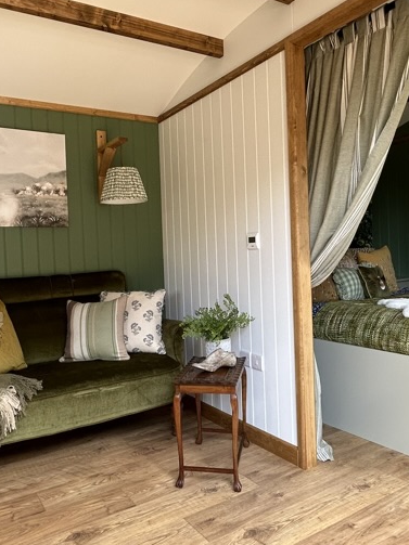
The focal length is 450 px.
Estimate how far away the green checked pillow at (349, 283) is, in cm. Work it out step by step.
Edges: (353, 265), (353, 300)
Actual span ~ 28.0 cm
Apparent span = 300 - 265 = 35 px
Distance = focal length * actual span / apparent span = 450 * 28.0 / 35 = 360.0 cm
